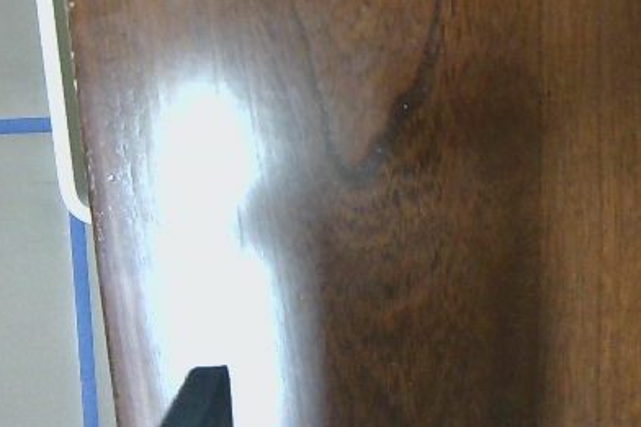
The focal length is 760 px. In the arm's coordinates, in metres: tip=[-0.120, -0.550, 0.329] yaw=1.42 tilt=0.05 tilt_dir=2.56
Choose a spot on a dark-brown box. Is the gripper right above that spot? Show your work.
Dark-brown box: pixel (411, 69)
Where the gripper would land: (427, 234)
Offset right in the picture ≈ -0.005 m
Offset up in the picture ≈ 0.063 m
Picture right, in the arm's axes = (cos(yaw), sin(yaw)) = (cos(1.42), sin(1.42)) = (0.150, 0.989)
Picture up, in the arm's axes = (-sin(yaw), cos(yaw)) = (-0.989, 0.150)
Move = offset right * picture right + offset up * picture up = -0.005 * (0.150, 0.989) + 0.063 * (-0.989, 0.150) = (-0.063, 0.005) m
New position = tip + move = (-0.120, -0.550) + (-0.063, 0.005) = (-0.183, -0.545) m
Length of the move = sqrt((-0.063)^2 + 0.005^2) = 0.063 m
Lined up (within 0.02 m)? 0.063 >= 0.02, so no
